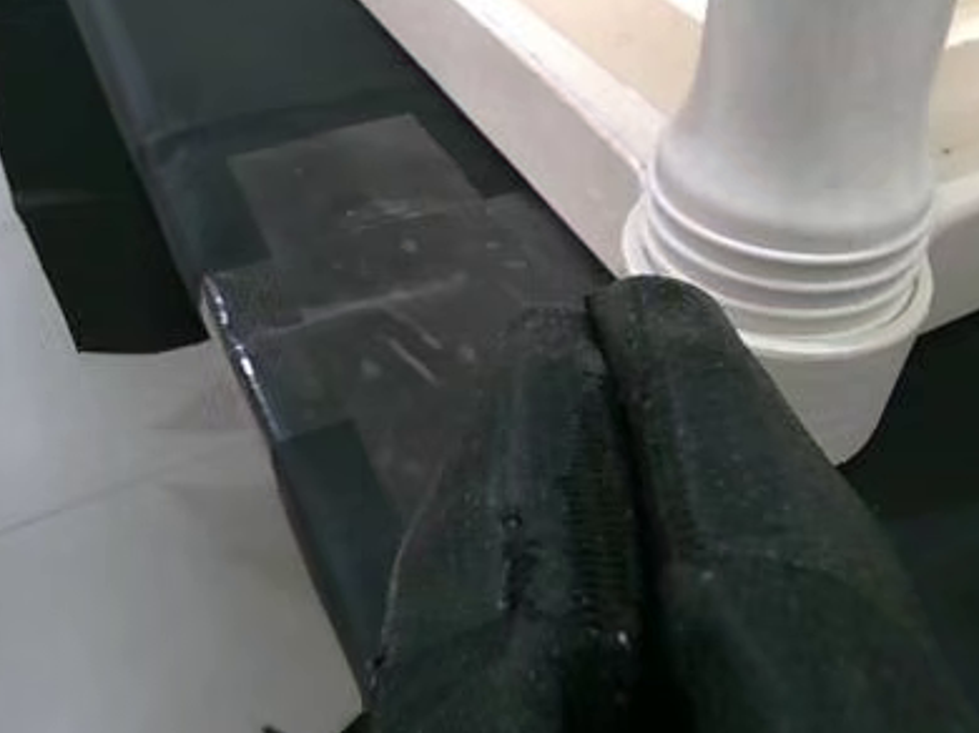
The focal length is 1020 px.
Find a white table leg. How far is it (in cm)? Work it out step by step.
Location: (786, 202)
Edges: (682, 108), (928, 144)
Apparent size = √((928 - 682)² + (144 - 108)²) = 249 px
Real size ≈ 4.0 cm
Depth = focal length · real size / apparent size = 1020 · 4.0 / 249 = 16.4 cm
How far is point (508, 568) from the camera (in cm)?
6.2
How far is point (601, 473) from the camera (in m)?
0.068
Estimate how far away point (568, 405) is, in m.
0.074
